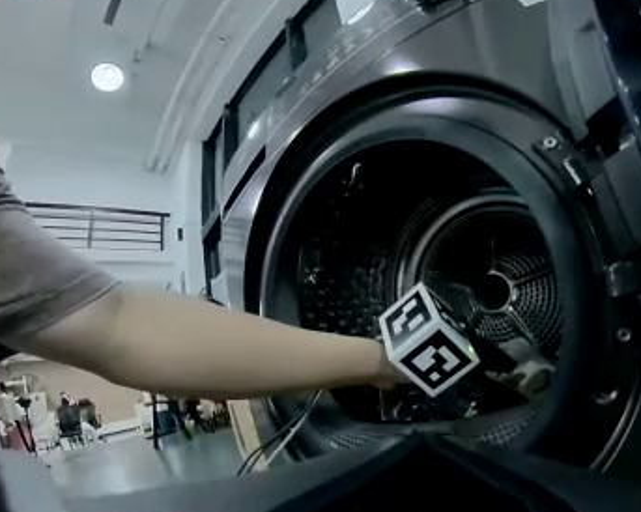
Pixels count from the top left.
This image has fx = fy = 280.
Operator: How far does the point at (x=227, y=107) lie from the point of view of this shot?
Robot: 4493mm
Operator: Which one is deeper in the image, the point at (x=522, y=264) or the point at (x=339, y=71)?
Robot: the point at (x=522, y=264)
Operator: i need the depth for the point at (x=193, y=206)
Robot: 4659mm
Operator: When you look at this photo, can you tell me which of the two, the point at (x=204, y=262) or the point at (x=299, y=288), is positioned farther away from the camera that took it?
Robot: the point at (x=204, y=262)
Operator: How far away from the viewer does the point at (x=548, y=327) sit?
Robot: 451mm
